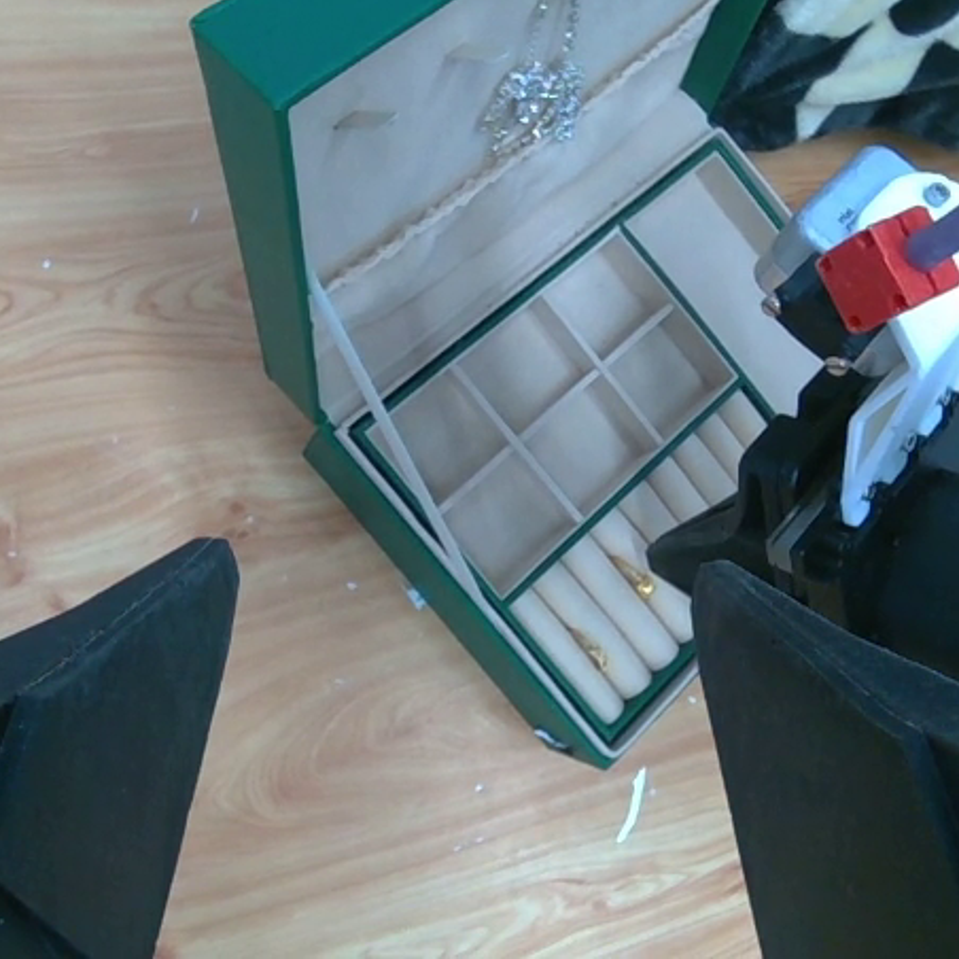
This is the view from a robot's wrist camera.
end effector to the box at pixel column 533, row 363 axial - 19.1 cm.
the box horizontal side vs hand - Right.
